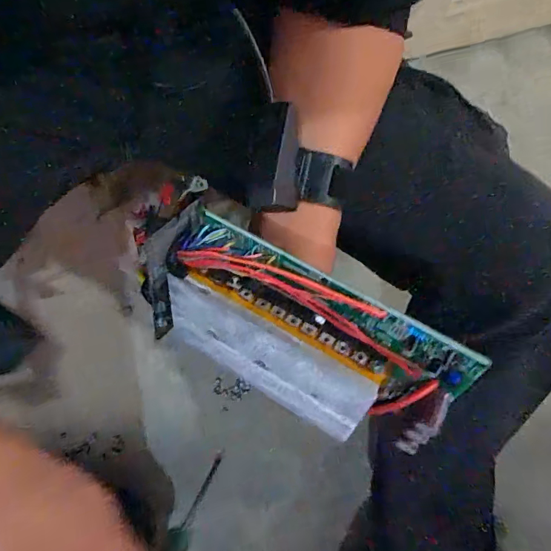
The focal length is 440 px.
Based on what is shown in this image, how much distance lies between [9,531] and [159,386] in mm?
405

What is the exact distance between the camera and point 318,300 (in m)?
0.286

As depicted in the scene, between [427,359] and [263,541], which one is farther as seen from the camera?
[263,541]

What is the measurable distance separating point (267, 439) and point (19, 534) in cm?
43.5

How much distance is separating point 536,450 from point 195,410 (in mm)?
581

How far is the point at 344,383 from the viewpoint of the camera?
26.5cm

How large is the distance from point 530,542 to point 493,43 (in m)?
0.822

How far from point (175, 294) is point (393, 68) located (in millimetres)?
233

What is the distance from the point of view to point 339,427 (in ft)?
0.964

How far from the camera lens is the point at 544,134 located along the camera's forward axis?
745 millimetres

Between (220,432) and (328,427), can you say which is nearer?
(328,427)

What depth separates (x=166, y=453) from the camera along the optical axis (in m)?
0.608

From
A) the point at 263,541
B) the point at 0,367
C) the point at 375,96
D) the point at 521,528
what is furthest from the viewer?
the point at 521,528

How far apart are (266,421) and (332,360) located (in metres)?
0.400

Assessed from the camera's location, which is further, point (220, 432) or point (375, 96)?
point (220, 432)

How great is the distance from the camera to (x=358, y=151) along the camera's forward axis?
1.096ft

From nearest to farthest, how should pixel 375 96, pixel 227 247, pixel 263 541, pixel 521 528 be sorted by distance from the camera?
pixel 227 247 → pixel 375 96 → pixel 263 541 → pixel 521 528

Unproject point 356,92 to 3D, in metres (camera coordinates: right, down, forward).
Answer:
(0.059, -0.134, 0.322)

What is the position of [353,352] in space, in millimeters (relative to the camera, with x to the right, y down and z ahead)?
(50, 49, 283)

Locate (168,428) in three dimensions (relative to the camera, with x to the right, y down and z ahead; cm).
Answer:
(-15.0, 21.5, 62.0)

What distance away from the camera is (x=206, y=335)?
308 mm

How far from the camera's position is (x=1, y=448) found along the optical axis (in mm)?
237

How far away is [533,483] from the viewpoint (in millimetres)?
740
